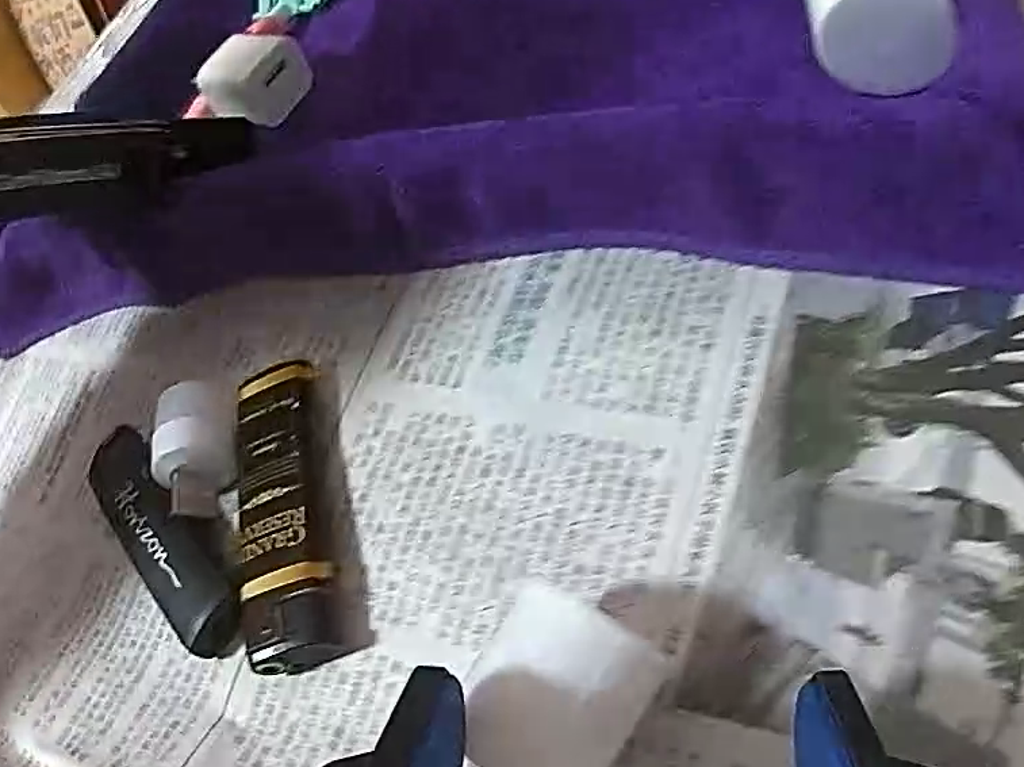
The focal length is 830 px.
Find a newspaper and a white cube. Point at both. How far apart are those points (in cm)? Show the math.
Newspaper: pixel (1019, 505), depth: about 13.7 cm
White cube: pixel (564, 709), depth: about 12.2 cm
Gap across the image: about 8.5 cm
Depth gap = 13.7 - 12.2 = 1.5 cm
Distance = sqrt(gap across the image^2 + depth gap^2) = sqrt(8.5^2 + 1.5^2) = 8.6 cm
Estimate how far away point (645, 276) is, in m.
0.181
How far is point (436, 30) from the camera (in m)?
0.246
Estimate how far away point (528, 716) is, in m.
0.122
